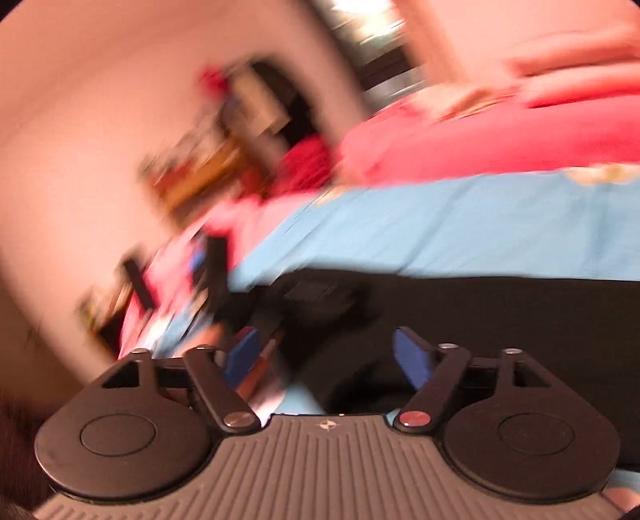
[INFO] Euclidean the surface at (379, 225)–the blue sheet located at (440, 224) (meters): 0.116
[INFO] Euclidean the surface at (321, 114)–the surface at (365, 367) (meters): 2.222
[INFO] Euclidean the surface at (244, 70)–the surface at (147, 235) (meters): 1.422
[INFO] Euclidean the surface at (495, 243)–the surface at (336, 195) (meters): 0.458
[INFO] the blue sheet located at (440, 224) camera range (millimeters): 373
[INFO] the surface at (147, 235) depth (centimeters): 194.4
